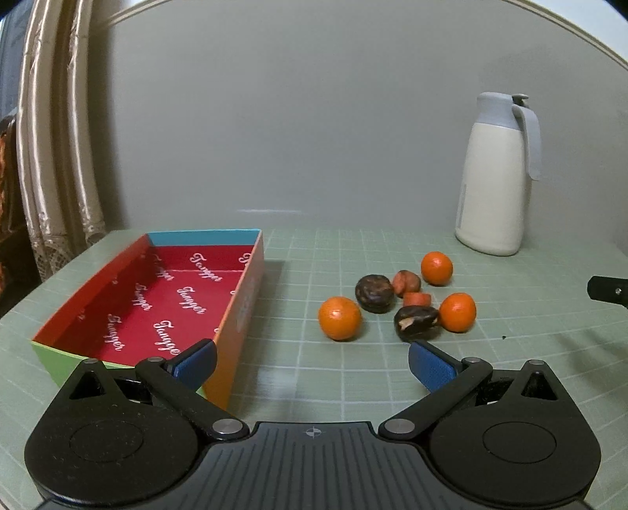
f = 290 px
Keeping the box at column 177, row 289 where it is, which way must the cream thermos jug be moved to reach it, right or left?
left
When the cream thermos jug is moved to the box at column 177, row 289, is the motion up or down in the image?
down
To get to the cream thermos jug in this view, which way must the small orange fruit at column 338, row 314 slide, left or right?
right
Does the small orange fruit at column 338, row 314 span less than 80 mm in width? (yes/no)
Yes
If the larger orange at column 437, row 268 were picked up and set down at the box at column 177, row 289, which way would it have moved across the image: left or right?
left
Starting at the cream thermos jug in the picture, would you move down or up to reach the small orange fruit at column 338, row 314?
down
